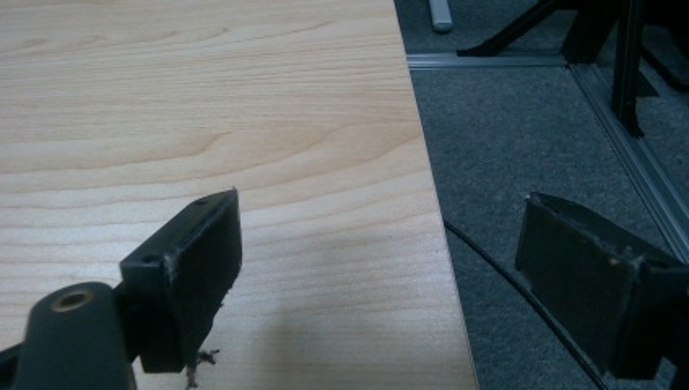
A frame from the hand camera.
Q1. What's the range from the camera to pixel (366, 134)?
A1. Roughly 6.3 inches

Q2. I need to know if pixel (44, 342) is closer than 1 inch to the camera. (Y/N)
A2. N

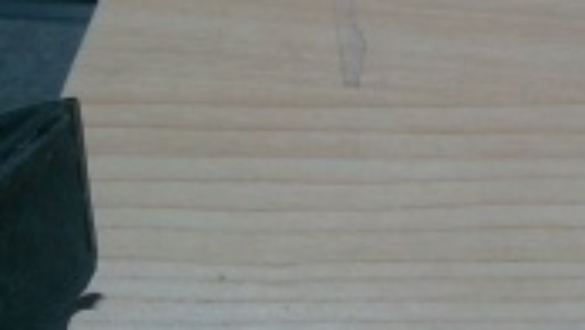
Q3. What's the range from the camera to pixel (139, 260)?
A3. Roughly 6.6 inches

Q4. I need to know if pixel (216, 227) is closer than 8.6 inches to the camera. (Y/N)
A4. Y

